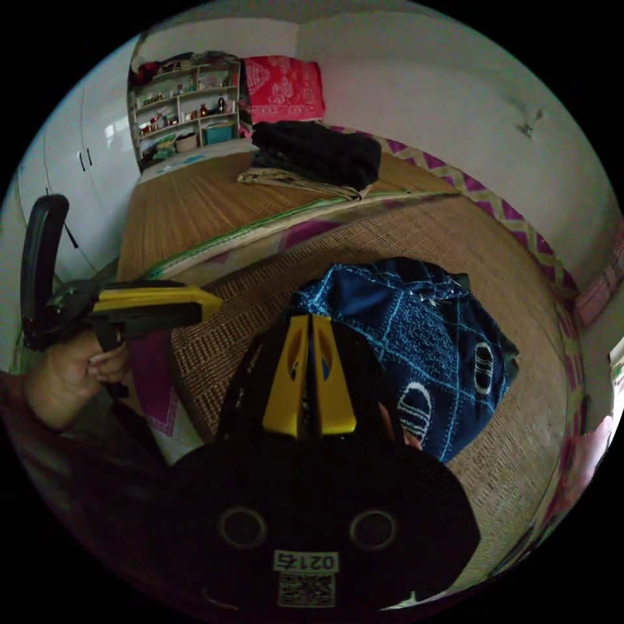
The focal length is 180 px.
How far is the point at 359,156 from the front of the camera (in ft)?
1.407

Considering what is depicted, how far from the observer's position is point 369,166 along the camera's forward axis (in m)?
0.455

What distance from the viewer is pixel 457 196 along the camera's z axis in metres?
1.036

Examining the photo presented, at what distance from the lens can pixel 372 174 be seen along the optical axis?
475 mm

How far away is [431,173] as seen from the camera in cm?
132.9

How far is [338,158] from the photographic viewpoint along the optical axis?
1.446 ft

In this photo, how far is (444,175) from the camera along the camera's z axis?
1291mm
